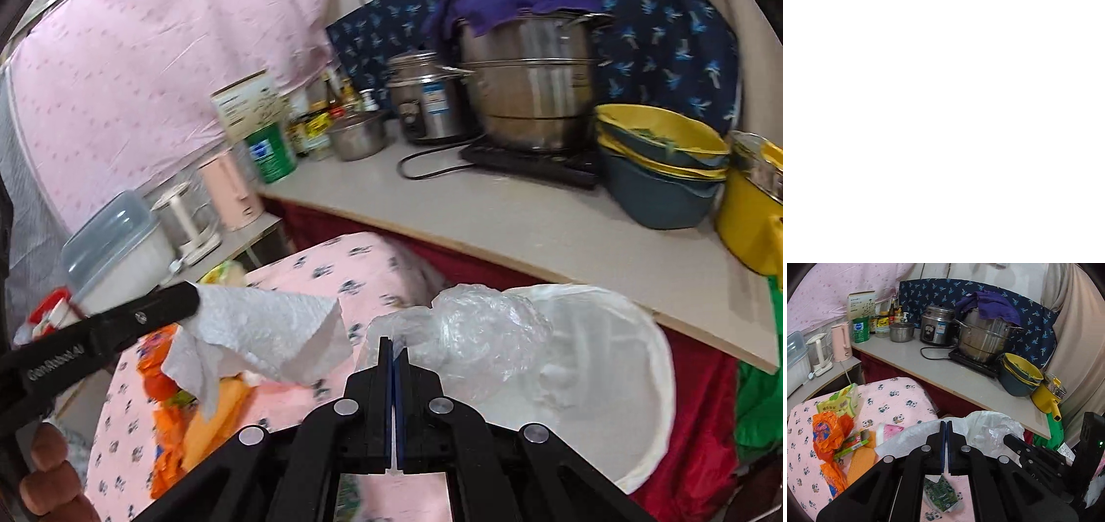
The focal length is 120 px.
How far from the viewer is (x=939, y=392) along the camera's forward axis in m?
0.537

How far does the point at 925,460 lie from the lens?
0.071 metres

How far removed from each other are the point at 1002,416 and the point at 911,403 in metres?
0.331

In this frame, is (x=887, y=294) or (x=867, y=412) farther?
(x=887, y=294)

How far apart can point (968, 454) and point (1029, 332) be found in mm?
917

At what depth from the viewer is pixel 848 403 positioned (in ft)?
0.918

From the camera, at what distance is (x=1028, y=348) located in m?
0.656

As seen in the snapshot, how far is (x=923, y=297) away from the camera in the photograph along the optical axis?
2.691 feet

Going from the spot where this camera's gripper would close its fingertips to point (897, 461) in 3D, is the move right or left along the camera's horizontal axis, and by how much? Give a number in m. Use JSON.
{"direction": "left", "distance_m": 0.033}

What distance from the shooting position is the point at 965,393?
1.523 ft

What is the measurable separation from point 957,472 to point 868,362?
0.875m

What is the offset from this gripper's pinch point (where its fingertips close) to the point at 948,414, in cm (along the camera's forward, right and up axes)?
(58.4, 1.4, -10.0)

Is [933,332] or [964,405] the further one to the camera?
[933,332]

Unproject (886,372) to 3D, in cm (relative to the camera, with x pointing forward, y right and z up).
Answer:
(64.0, -34.7, 11.6)

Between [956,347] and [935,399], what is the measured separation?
0.408 meters

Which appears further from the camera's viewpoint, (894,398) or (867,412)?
(894,398)

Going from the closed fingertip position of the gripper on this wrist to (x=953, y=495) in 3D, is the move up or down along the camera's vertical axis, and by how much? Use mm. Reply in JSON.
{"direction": "down", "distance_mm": 188}

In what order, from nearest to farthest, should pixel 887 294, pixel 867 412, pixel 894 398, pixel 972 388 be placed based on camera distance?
pixel 867 412 → pixel 894 398 → pixel 972 388 → pixel 887 294

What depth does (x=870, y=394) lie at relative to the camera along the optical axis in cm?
39.4

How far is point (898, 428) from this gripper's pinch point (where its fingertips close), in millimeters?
214

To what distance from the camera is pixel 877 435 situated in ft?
0.824

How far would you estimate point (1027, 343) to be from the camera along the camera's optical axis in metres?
0.658

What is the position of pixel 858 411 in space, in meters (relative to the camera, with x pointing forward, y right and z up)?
(0.330, -0.295, -0.062)

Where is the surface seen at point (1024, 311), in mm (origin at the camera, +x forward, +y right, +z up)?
(582, 549, 567)

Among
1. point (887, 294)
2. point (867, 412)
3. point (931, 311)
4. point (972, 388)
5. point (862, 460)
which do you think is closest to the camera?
point (862, 460)

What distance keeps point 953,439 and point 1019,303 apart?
94.7 centimetres
